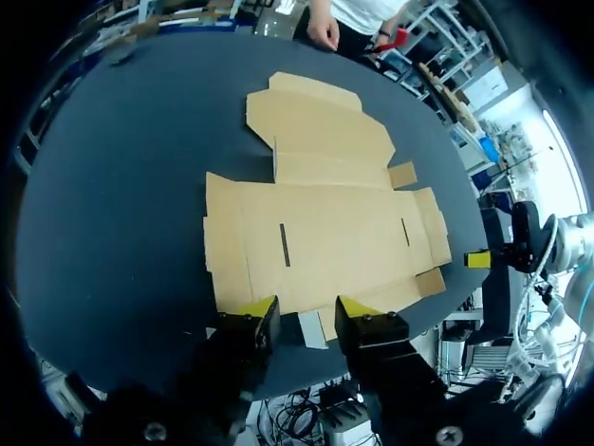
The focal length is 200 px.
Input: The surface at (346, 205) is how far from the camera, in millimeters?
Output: 248 millimeters.
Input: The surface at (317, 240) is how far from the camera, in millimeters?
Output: 219 millimeters.
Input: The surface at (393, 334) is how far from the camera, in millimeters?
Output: 69 millimeters.
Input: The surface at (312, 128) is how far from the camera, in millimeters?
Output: 271 millimeters.
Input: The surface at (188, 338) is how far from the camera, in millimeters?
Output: 142 millimeters.
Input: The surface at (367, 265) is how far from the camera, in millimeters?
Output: 233 millimeters.
